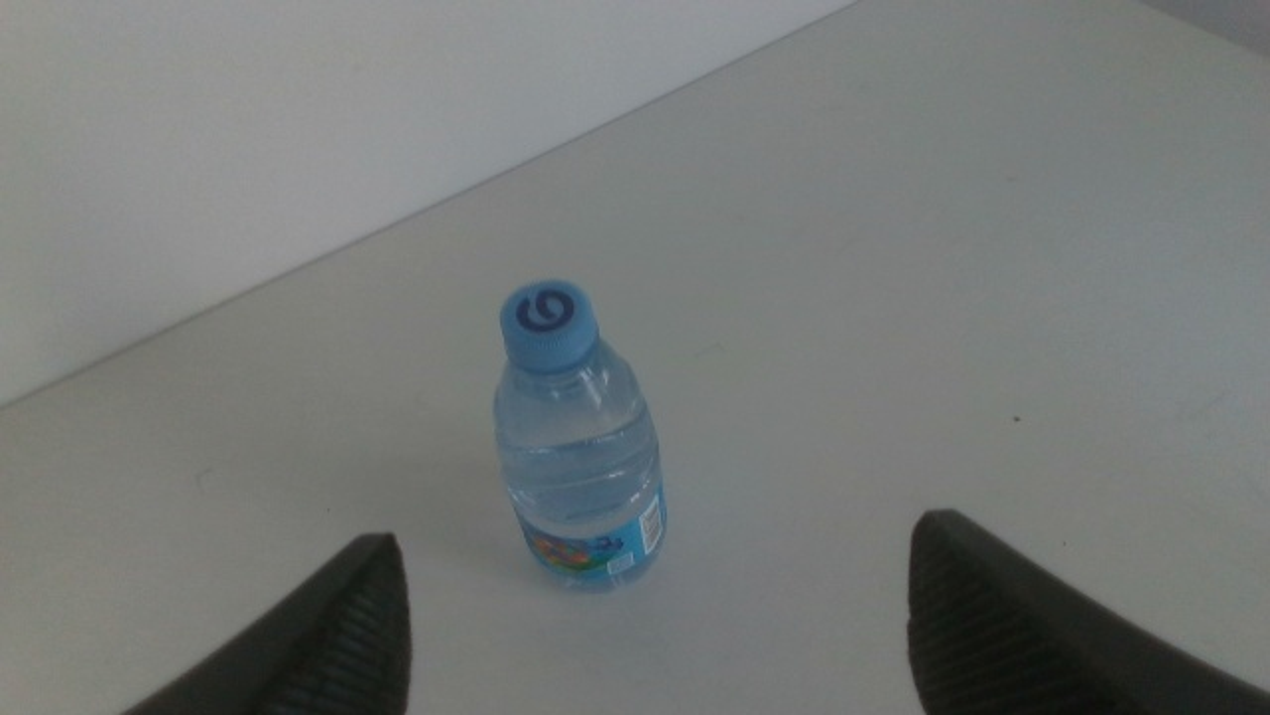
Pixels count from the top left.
The depth of the bottle at x=578, y=447 is 326 millimetres.
The bottle at x=578, y=447 measures 62 millimetres across.
